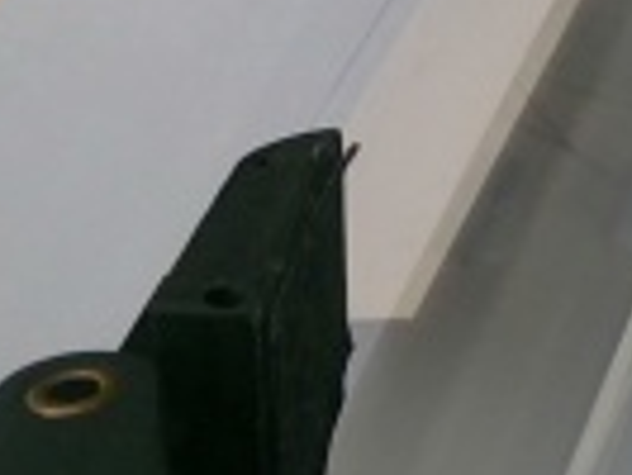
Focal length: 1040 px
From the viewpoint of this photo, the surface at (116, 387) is 7.0 centimetres away.
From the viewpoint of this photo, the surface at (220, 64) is 42.5 centimetres away.
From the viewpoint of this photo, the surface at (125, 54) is 45.6 centimetres away.
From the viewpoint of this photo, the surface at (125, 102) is 43.7 centimetres away.
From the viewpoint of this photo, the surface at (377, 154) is 35.6 centimetres away.
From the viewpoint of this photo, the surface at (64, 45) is 47.9 centimetres away.
